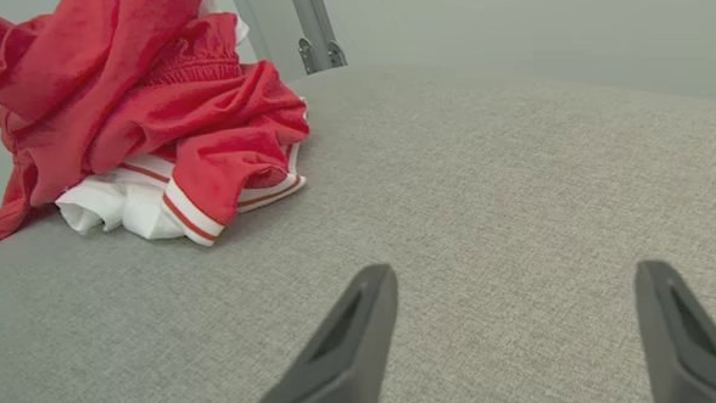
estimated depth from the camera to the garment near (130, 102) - 403 millimeters
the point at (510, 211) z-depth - 304 millimeters
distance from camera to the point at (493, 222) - 301 millimeters
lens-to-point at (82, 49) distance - 411 millimeters
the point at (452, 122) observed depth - 419 millimeters
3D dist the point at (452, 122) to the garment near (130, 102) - 200 millimeters
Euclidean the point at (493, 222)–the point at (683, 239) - 94 millimeters
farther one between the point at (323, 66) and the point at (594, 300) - the point at (323, 66)
